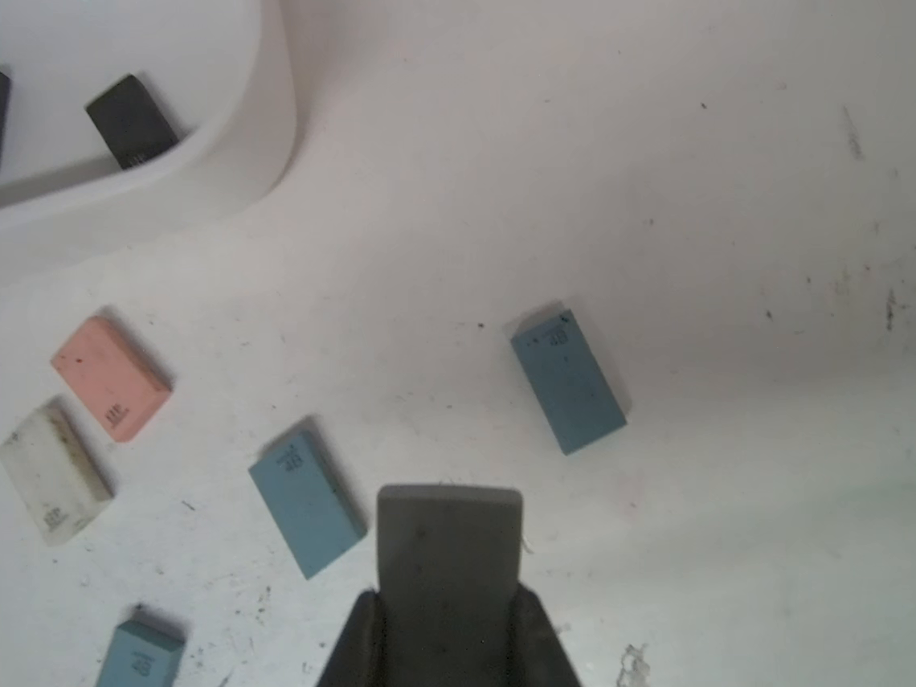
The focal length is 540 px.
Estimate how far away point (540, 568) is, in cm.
19.6
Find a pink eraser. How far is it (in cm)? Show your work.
Position in the image: (98, 363)
Opposite edges: (73, 335), (146, 421)
Span in pixels = sqrt((146 - 73)**2 + (421 - 335)**2) = 113 px
True span ~ 4.7 cm
Distance from the camera = focal length * true span / span in pixels = 540 * 4.7 / 113 = 22.5 cm
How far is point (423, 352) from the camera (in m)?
0.21
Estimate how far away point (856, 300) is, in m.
0.20
